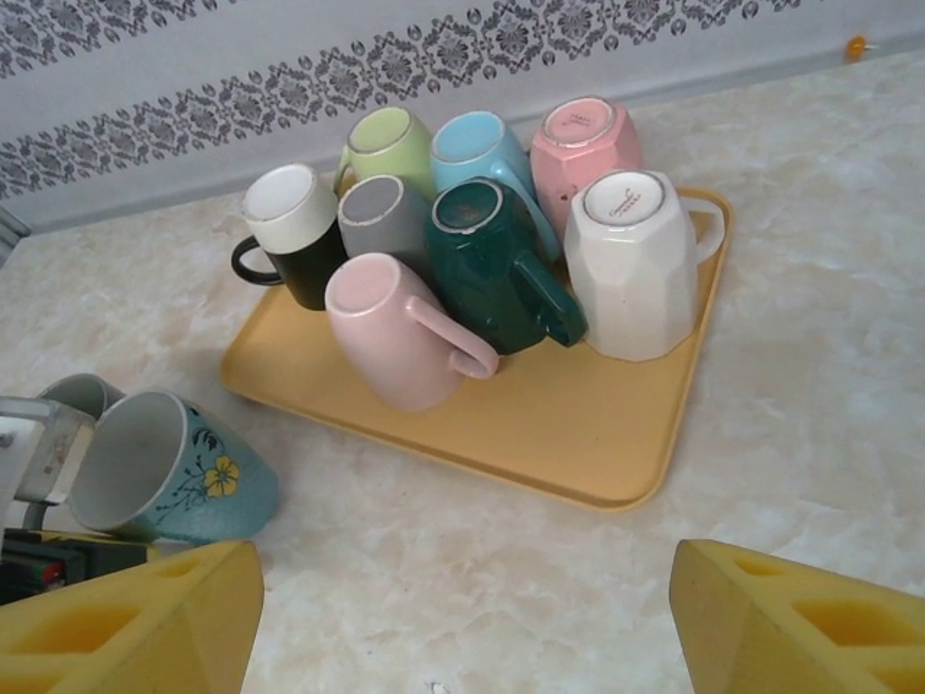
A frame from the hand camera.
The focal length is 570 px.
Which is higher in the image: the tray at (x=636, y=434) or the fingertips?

the tray at (x=636, y=434)

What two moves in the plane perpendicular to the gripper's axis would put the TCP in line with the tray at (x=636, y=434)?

right 4.4 inches and down 5.2 inches

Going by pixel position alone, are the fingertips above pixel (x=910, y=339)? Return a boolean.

false

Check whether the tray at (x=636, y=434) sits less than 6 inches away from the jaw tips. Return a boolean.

false

